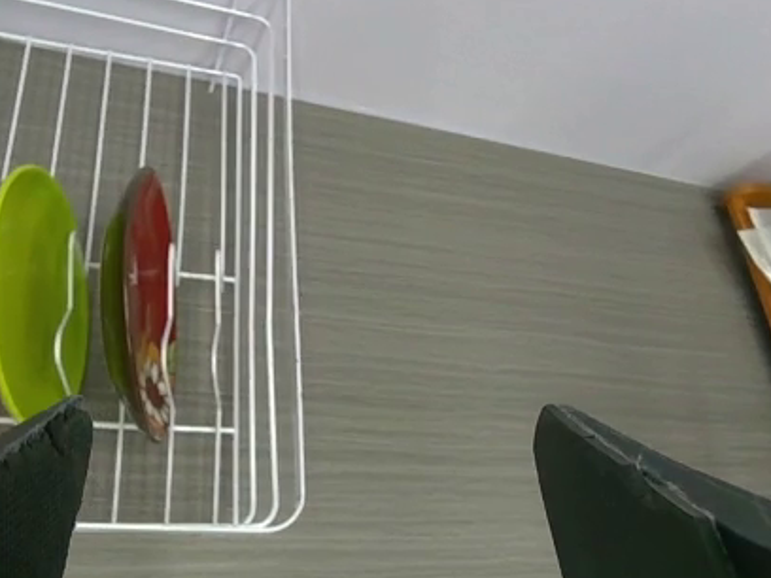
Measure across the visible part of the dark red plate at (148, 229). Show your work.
Real size ≈ 15.3 cm
Edges: (142, 169), (157, 438)
Size in the image = √((157 − 142)² + (438 − 169)²) = 269 px
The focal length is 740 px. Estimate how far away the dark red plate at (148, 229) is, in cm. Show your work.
Depth = focal length × real size / size in the image = 740 × 15.3 / 269 = 42.1 cm
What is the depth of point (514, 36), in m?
0.58
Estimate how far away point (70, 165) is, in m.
0.54
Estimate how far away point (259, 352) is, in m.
0.53
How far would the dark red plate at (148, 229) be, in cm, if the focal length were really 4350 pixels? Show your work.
Depth = focal length × real size / size in the image = 4350 × 15.3 / 269 = 247.4 cm
